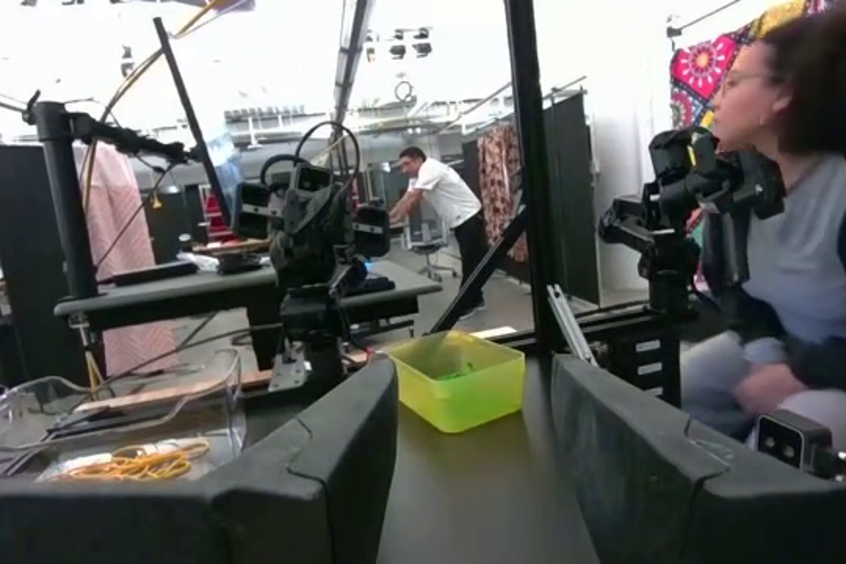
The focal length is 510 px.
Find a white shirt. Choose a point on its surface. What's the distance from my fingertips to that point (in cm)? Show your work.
Where the fingertips would meet: pixel (477, 376), depth: about 11.0 cm
White shirt: pixel (448, 195), depth: about 452.5 cm
Ahead = object depth - fingertip depth = 452.5 - 11.0 = 441.5 cm
Right of the fingertips: about 15.1 cm
Down from the fingertips: about -84.0 cm
Straight-line distance = sqrt(ahead^2 + right^2 + down^2) = sqrt(441.5^2 + 15.1^2 + (-84.0)^2) = 449.7 cm
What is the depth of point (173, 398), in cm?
76.2
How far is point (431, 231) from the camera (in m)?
4.97
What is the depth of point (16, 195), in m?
3.15
